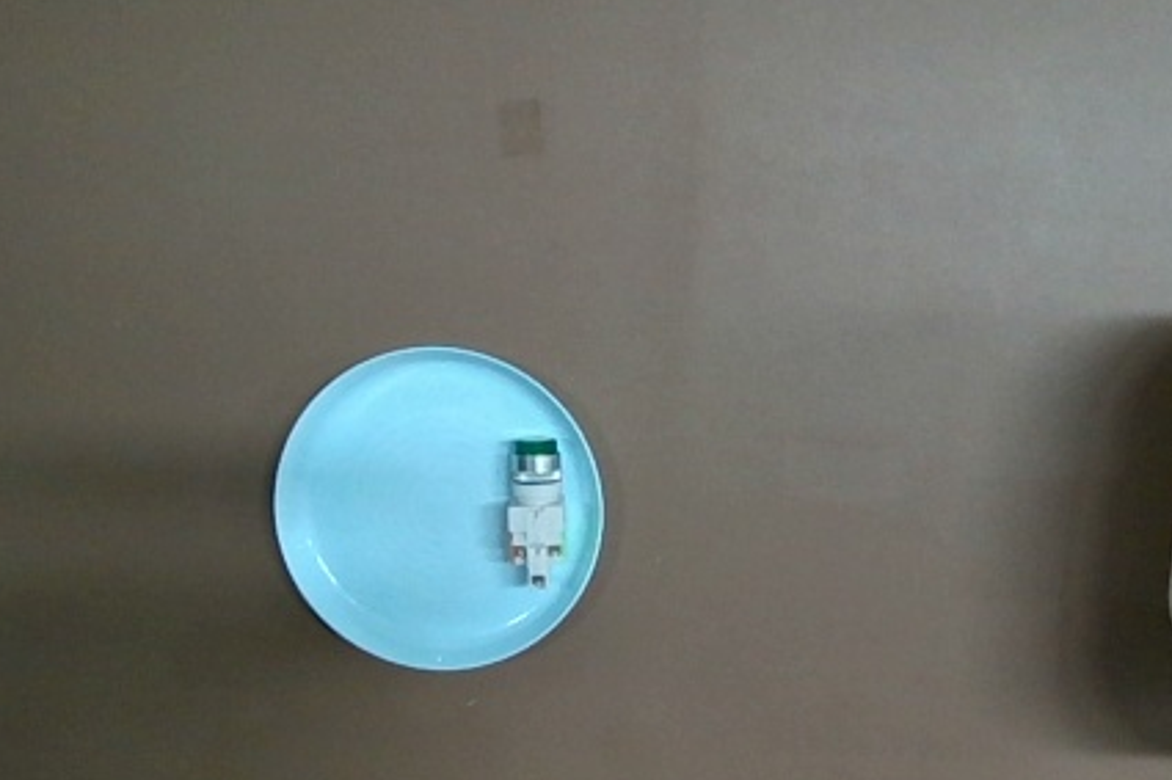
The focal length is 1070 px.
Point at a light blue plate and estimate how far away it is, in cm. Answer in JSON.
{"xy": [392, 461], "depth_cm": 60.9}
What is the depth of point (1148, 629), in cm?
61.9
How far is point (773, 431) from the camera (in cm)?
60.7
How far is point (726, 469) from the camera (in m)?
0.611
